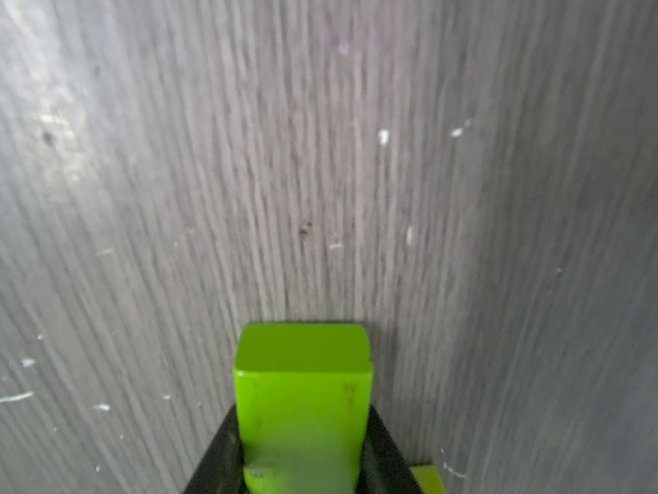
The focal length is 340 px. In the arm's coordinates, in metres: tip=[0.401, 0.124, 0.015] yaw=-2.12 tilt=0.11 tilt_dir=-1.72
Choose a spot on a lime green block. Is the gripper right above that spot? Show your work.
Lime green block: at (302, 367)
Where the gripper would land: (310, 420)
Offset right in the image ~ -0.003 m
Offset up in the image ~ 0.031 m
Image right, in the arm's axes = (cos(yaw), sin(yaw)) = (cos(-2.12), sin(-2.12)) = (-0.522, -0.853)
Image up, in the arm's axes = (-sin(yaw), cos(yaw)) = (0.853, -0.522)
Move = offset right * image right + offset up * image up = -0.003 * (-0.522, -0.853) + 0.031 * (0.853, -0.522) = (0.028, -0.014) m
Target = tip + move = (0.401, 0.124) + (0.028, -0.014) = (0.429, 0.110) m
Distance to move = sqrt(0.028**2 + (-0.014)**2) = 0.031 m
Lined up (within 0.02 m)? 0.031 >= 0.02, so no
